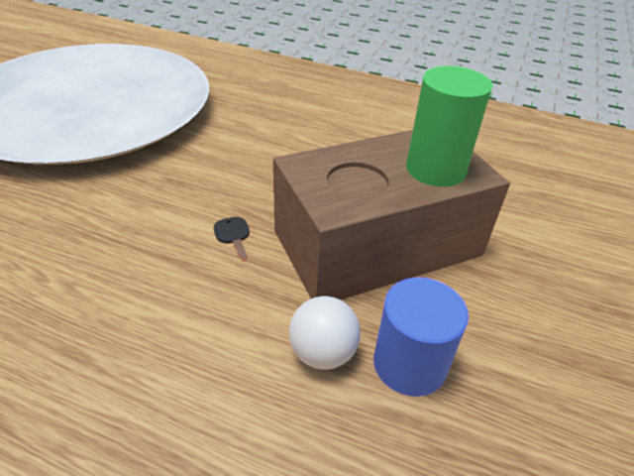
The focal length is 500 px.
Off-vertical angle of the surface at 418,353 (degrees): 0
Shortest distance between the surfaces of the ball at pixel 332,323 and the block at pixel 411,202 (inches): 0.6
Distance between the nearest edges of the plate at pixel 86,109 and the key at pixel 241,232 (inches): 4.0
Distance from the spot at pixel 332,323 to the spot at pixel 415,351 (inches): 1.8
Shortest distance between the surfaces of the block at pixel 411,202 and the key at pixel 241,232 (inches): 0.7
